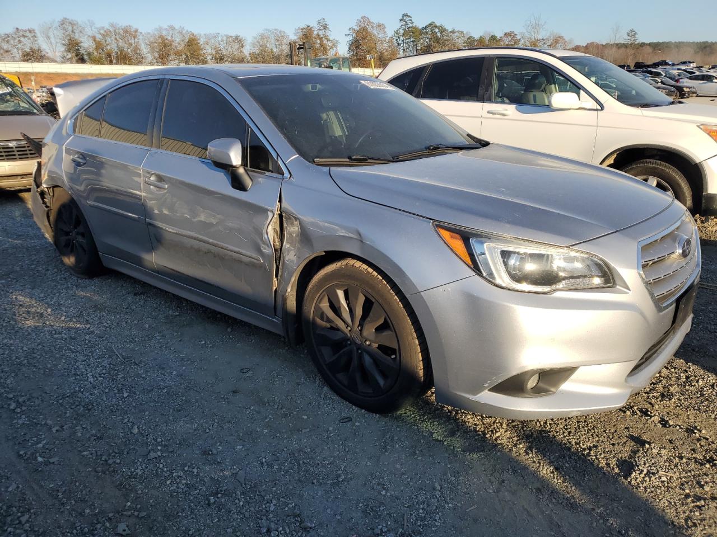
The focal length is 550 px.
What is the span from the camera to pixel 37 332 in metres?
3.72

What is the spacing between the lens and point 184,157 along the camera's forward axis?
345 centimetres

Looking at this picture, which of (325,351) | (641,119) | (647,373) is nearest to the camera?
(647,373)

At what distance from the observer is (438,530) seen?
2.11m

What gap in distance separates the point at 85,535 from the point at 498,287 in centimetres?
184

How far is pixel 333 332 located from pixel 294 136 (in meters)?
1.11

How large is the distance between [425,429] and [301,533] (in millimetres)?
841

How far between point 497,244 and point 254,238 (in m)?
1.36

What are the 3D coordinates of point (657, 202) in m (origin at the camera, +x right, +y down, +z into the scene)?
(1.50, -0.33, 2.78)

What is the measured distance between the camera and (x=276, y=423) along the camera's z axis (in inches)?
109

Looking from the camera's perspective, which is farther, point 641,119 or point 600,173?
point 641,119

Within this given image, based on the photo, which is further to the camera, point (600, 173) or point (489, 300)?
point (600, 173)

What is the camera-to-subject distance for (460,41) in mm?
78438

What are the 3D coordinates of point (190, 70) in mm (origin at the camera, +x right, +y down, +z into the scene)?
(-1110, -1310, 3664)

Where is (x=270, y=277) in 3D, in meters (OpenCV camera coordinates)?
(-0.48, 0.05, 3.02)

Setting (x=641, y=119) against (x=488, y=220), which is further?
(x=641, y=119)

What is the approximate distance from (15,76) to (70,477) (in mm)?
18323

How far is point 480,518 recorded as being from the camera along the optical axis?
2.16 m

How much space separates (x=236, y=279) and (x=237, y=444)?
3.25ft

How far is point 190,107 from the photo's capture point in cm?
354

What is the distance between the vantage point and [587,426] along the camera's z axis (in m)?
2.71

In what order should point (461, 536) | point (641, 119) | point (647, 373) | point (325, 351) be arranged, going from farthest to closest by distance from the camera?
1. point (641, 119)
2. point (325, 351)
3. point (647, 373)
4. point (461, 536)

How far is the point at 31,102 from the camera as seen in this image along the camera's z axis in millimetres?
8891
